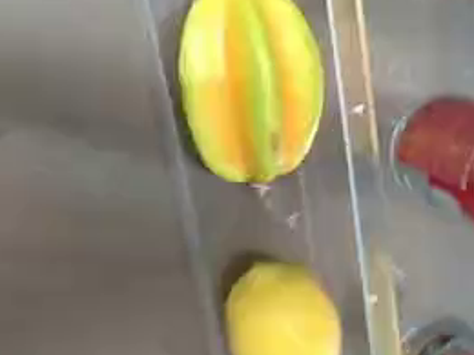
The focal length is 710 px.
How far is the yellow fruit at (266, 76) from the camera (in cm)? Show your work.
True size: about 7.0 cm
Endpoints: (179, 76), (321, 76)
Size in pixels = 321 - 179 = 142 px
Distance = focal length * true size / size in pixels = 710 * 7.0 / 142 = 35.0 cm
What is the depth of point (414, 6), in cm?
39.6
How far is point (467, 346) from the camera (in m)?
0.339
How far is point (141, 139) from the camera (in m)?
0.389
